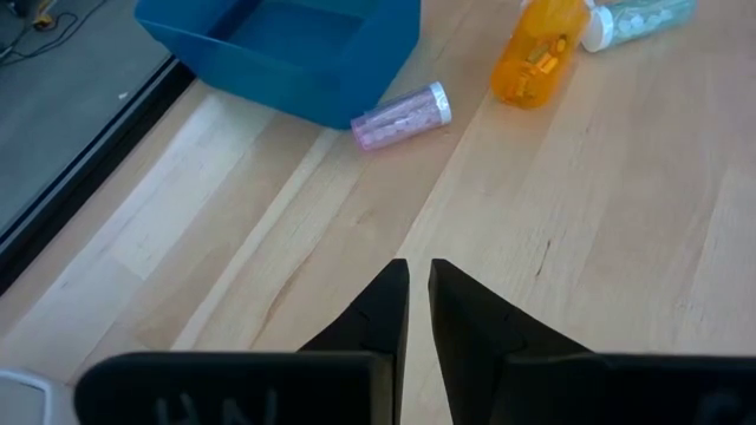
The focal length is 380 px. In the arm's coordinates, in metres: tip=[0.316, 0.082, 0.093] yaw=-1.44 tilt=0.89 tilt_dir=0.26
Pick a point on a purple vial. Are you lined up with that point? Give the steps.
Purple vial: at (403, 116)
Spot straight below the gripper: (433, 352)
Gap right in the image ≈ -0.008 m
Gap up in the image ≈ 0.140 m
Image right, in the arm's axes = (cos(yaw), sin(yaw)) = (cos(-1.44), sin(-1.44)) = (0.130, -0.991)
Image up, in the arm's axes = (-sin(yaw), cos(yaw)) = (0.991, 0.130)
Move = gap right · image right + gap up · image up = -0.008 · (0.130, -0.991) + 0.140 · (0.991, 0.130) = (0.138, 0.026) m
Goal = tip + move = (0.316, 0.082) + (0.138, 0.026) = (0.454, 0.108) m
Distance to move = √(0.138² + 0.026²) = 0.140 m
Lined up (within 0.02 m)? 0.140 ≥ 0.02, so no
